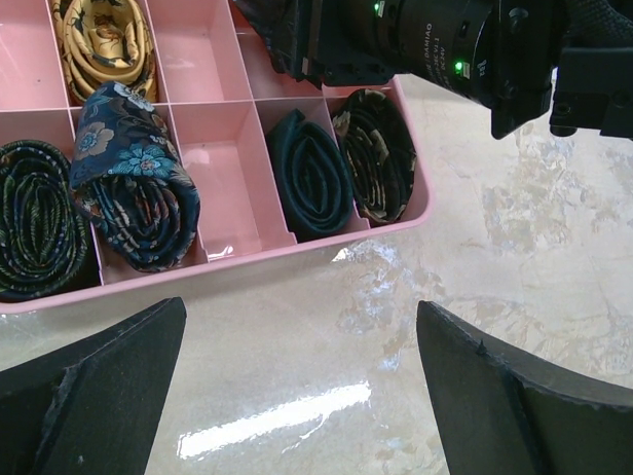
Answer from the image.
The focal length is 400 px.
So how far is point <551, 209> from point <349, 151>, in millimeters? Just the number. 308
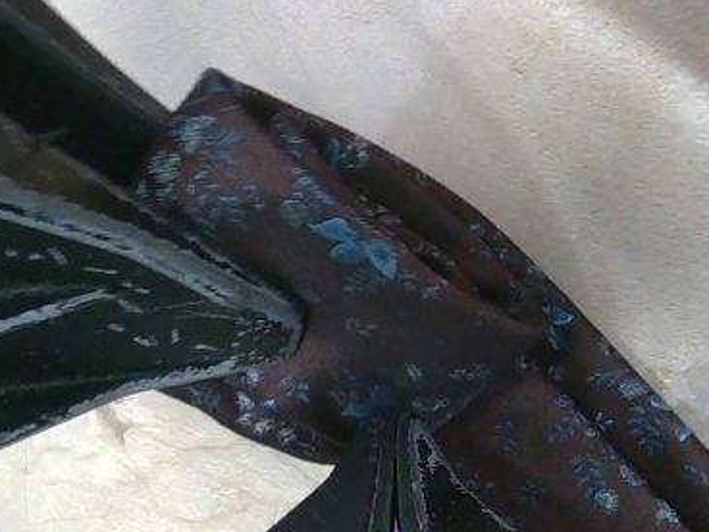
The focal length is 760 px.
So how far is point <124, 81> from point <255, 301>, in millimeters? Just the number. 39
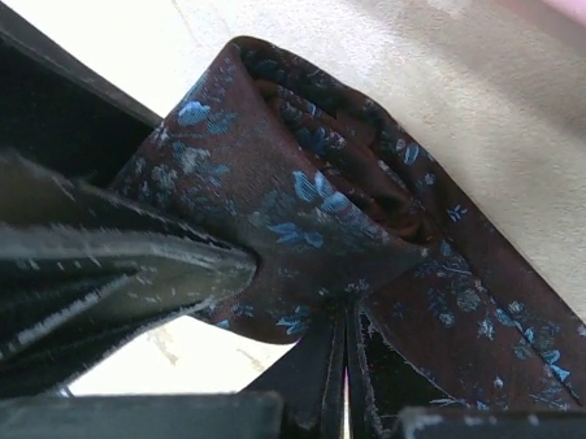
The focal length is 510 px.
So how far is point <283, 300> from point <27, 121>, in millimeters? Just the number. 67
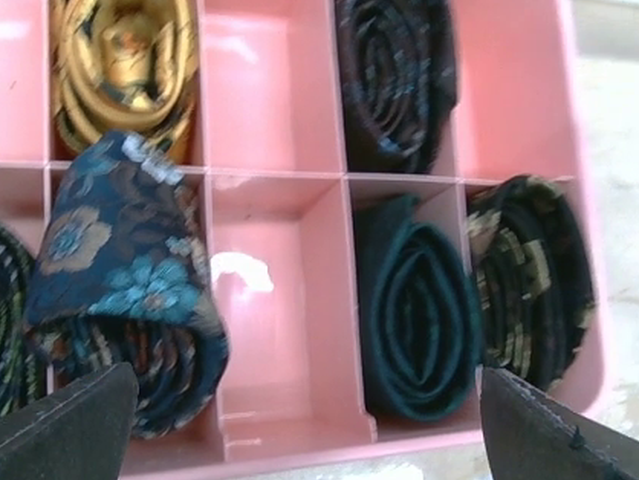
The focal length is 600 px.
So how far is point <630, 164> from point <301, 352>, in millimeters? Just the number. 277
